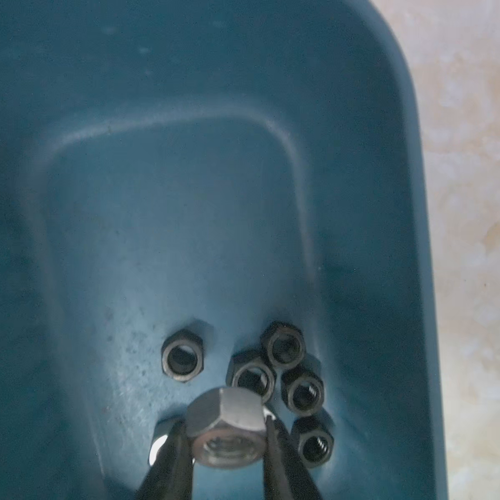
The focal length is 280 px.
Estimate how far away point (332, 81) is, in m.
0.104
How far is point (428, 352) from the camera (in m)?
0.096
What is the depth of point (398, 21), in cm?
15.2
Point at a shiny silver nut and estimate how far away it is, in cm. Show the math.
Location: (282, 341)
Edges: (264, 351), (303, 338)
Apparent size = √((303 − 264)² + (351 − 338)²) = 41 px
Physical size ≈ 2.2 cm
Distance = focal length × physical size ÷ apparent size = 280 × 2.2 ÷ 41 = 15.0 cm
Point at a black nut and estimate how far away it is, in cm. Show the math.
Location: (251, 376)
Edges: (230, 361), (275, 384)
Apparent size = √((275 − 230)² + (384 − 361)²) = 51 px
Physical size ≈ 2.6 cm
Distance = focal length × physical size ÷ apparent size = 280 × 2.6 ÷ 51 = 14.3 cm
